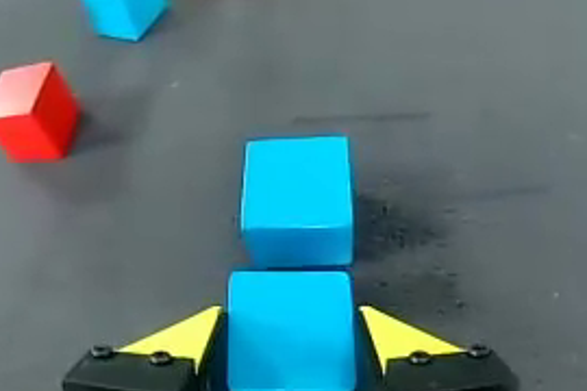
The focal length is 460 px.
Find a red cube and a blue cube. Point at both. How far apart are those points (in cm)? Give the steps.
Red cube: pixel (29, 114), depth ≈ 15.4 cm
Blue cube: pixel (296, 194), depth ≈ 12.5 cm
Offset in the image plane ≈ 10.7 cm
Depth offset = 15.4 - 12.5 = 2.9 cm
Straight-line distance = √(offset in the image plane² + depth offset²) = √(10.7² + 2.9²) = 11.1 cm
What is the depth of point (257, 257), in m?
0.133
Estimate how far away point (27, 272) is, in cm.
14.5
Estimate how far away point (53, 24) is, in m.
0.240
